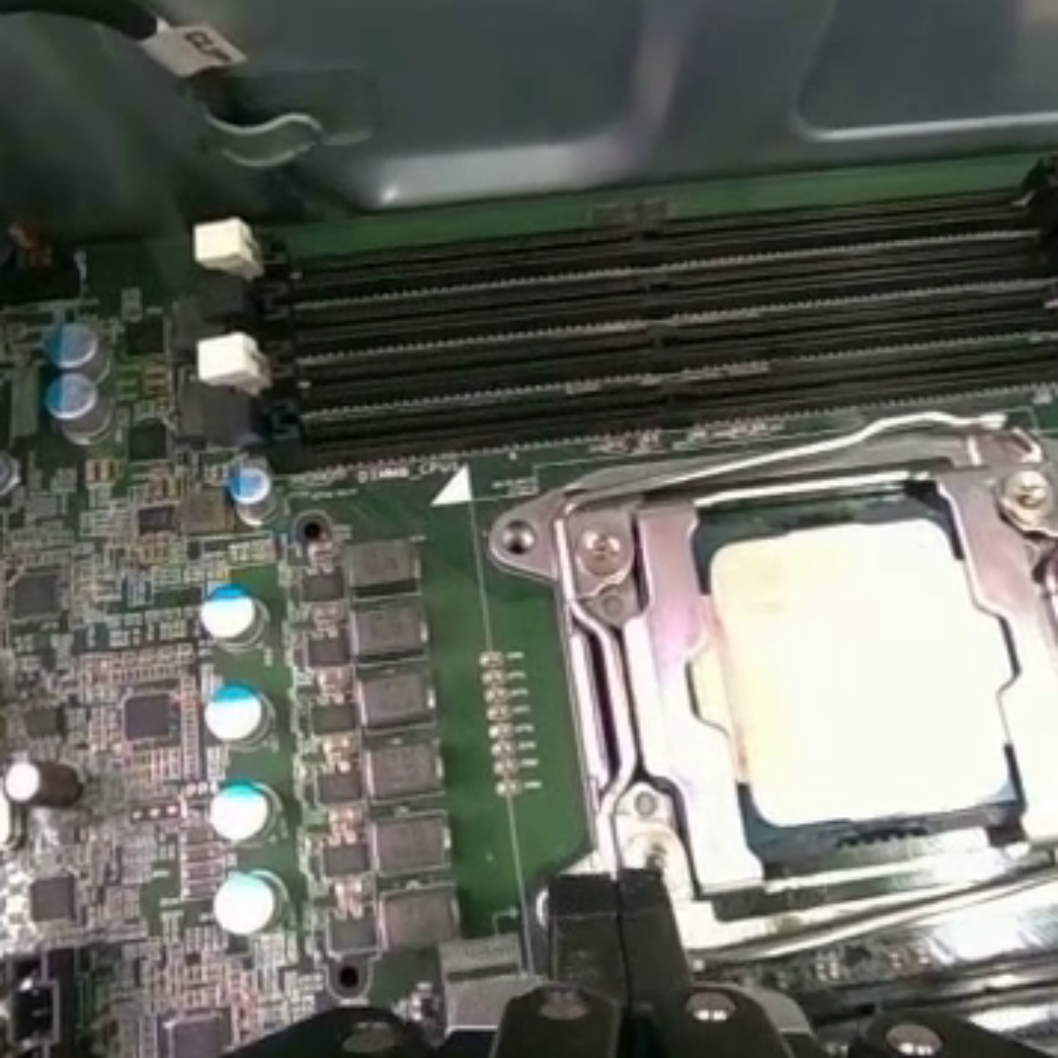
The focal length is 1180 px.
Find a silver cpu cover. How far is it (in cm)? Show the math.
Pixel: (834, 638)
Endpoints: (806, 446), (889, 907)
Apparent size = sqrt((889 - 806)^2 + (907 - 446)^2) = 468 px
Physical size ≈ 7.1 cm
Depth = focal length * physical size / apparent size = 1180 * 7.1 / 468 = 17.9 cm
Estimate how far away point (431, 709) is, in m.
0.17
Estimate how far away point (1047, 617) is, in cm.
18.1
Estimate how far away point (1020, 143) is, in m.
0.22
